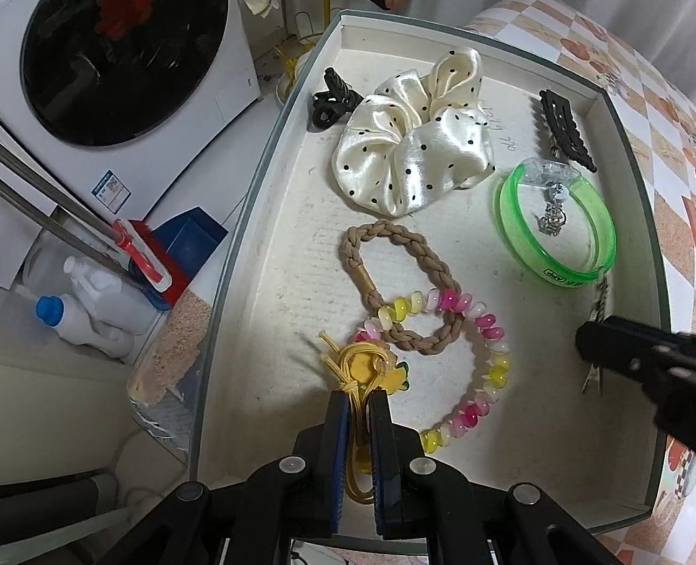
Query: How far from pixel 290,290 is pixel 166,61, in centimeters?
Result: Looks like 73.3 cm.
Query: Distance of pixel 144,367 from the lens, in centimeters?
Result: 14.5 cm.
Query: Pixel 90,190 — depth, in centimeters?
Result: Pixel 90,190 sits about 55.8 cm away.
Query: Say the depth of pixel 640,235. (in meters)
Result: About 0.141 m.
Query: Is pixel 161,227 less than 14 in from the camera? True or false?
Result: False
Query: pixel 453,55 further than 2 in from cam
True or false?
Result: True
